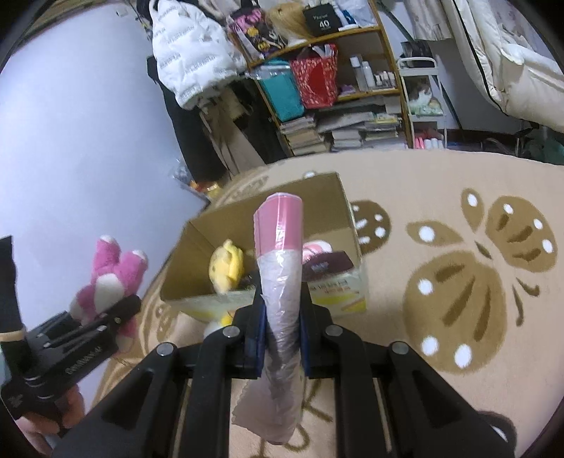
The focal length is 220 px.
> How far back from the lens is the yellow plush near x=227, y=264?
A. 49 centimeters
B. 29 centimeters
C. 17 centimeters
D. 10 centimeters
B
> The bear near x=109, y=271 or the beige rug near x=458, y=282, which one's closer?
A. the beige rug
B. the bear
B
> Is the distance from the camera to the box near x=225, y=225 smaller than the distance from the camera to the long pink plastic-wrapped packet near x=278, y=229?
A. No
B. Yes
A
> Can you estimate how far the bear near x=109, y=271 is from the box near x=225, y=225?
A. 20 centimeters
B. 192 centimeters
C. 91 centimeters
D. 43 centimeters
A
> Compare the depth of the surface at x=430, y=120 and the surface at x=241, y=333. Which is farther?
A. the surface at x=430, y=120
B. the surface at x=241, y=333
A
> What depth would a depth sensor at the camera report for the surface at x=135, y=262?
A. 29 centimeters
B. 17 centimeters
B
